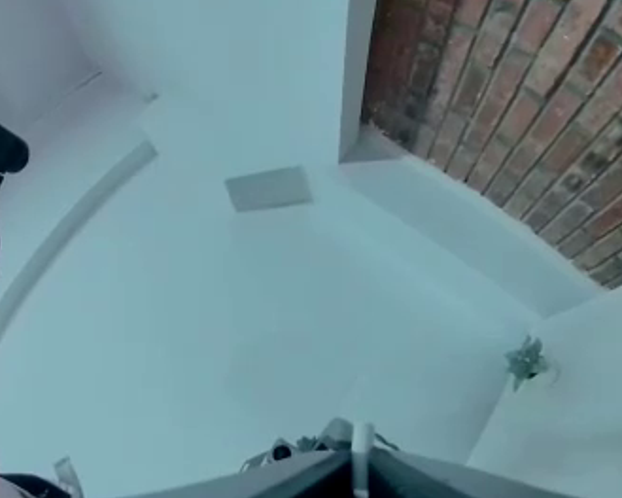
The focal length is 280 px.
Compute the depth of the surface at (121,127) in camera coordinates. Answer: About 1.084 m
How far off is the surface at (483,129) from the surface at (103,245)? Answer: About 1.148 m
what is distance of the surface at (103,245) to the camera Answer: About 0.897 m
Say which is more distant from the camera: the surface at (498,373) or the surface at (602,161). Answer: The surface at (498,373)
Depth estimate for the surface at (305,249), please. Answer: About 0.815 m
